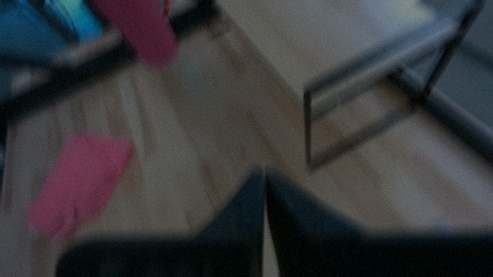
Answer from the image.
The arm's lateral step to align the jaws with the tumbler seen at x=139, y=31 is 15.5 cm to the left.
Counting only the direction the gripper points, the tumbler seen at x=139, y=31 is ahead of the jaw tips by 27.1 cm.
